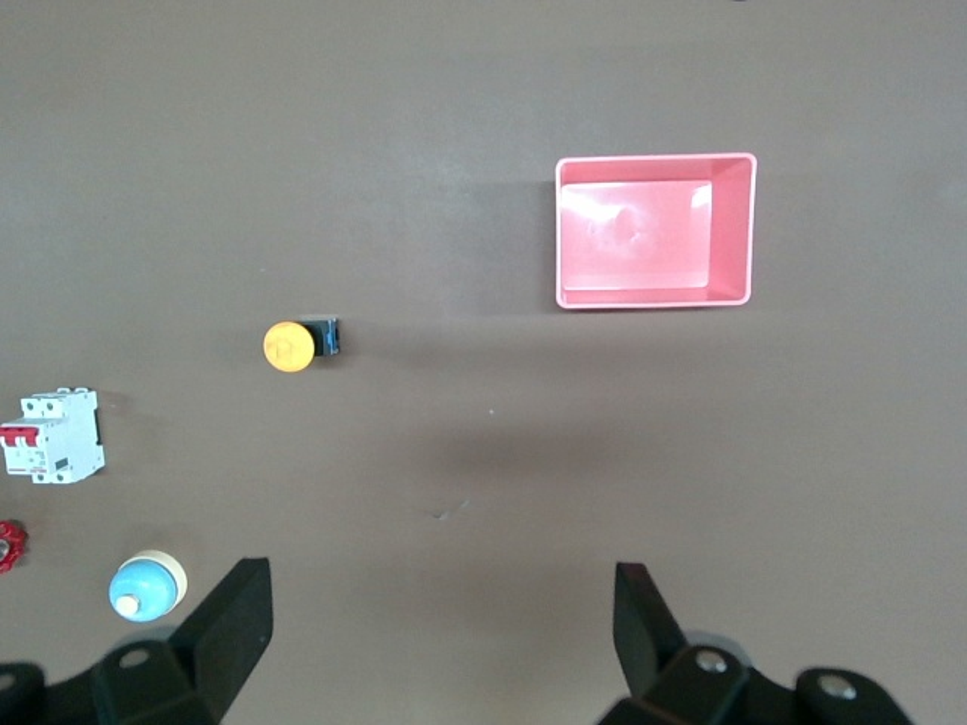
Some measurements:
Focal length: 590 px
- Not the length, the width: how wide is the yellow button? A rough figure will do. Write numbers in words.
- thirty-eight millimetres
